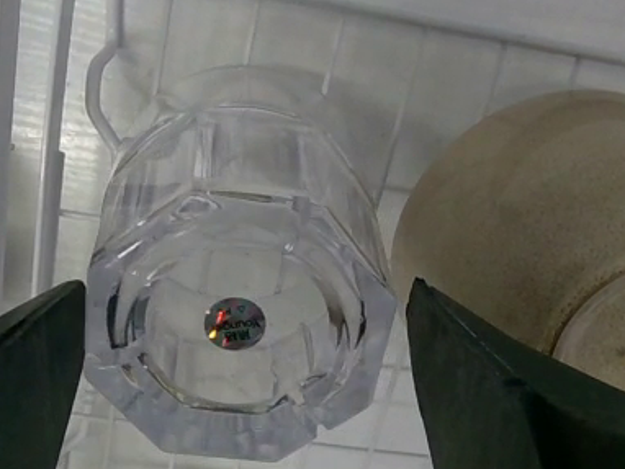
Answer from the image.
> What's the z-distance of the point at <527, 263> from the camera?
Estimated at 17.3 cm.
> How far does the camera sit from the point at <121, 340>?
The camera is 13.0 cm from the point at <121, 340>.
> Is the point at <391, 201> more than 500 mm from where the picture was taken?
No
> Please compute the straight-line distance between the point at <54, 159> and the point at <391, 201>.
Somewhere around 13.6 cm.
